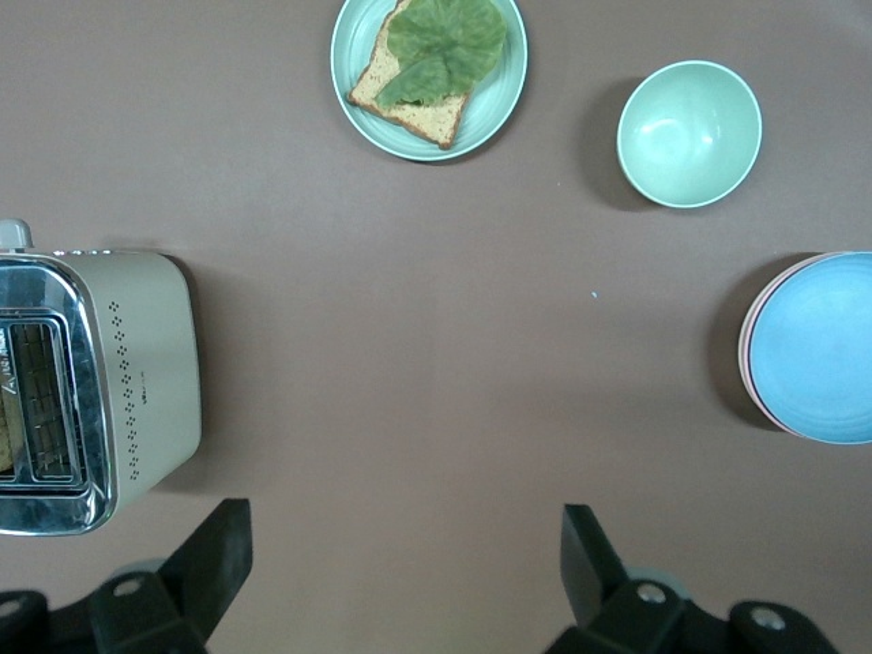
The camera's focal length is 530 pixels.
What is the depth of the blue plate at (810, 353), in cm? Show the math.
Physical size ~ 18.4 cm
Opposite edges: (810, 265), (810, 438)
Size in pixels = 438 - 265 = 173 px
Distance from the camera = focal length * physical size / size in pixels = 530 * 18.4 / 173 = 56.4 cm
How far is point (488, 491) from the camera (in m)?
0.624
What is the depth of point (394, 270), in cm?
58.8
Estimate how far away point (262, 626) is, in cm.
67.0
